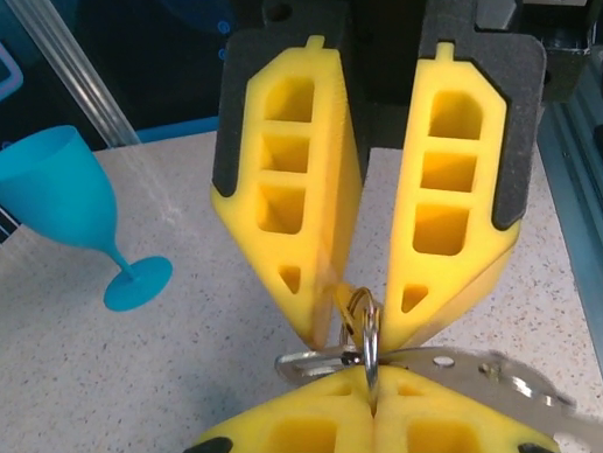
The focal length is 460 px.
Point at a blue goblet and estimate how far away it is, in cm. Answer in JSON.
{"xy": [54, 187], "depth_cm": 36.0}
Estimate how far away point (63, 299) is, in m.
0.488
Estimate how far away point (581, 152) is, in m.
0.462
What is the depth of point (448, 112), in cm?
9.7
